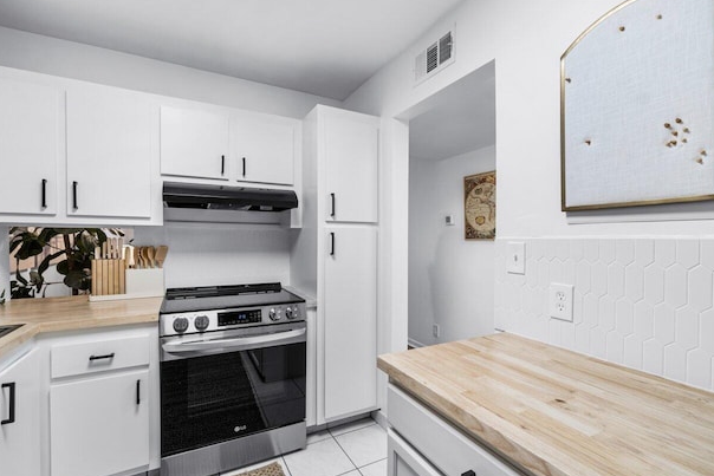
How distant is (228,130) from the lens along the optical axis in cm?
225

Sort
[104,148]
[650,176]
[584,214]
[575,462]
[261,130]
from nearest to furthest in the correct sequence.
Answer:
[575,462] → [650,176] → [584,214] → [104,148] → [261,130]

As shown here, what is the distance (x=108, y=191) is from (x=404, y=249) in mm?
1811

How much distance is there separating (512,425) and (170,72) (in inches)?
110

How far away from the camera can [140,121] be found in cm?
205

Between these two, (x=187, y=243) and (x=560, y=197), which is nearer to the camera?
(x=560, y=197)

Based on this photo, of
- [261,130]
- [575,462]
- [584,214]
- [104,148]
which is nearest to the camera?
[575,462]

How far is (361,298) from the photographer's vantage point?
235 cm

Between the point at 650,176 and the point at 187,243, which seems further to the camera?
the point at 187,243

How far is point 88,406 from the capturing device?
1636 millimetres

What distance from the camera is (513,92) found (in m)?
1.44

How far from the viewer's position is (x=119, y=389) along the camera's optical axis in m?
1.69

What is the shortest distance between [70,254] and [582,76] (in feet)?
9.36

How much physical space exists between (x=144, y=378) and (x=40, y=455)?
44cm

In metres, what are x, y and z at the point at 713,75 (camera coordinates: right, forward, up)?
(0.90, 0.86, 0.41)

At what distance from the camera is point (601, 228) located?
1134 millimetres

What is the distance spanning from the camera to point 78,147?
1.92 m

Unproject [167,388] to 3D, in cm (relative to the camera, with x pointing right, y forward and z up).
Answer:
(-94, 177, -75)

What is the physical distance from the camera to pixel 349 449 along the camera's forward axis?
7.10 feet

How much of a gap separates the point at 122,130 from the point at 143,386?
140 centimetres

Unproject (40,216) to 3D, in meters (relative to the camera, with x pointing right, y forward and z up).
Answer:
(-1.65, 1.86, 0.11)

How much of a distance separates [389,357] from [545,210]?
2.63 feet

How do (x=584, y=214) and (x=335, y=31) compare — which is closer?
(x=584, y=214)
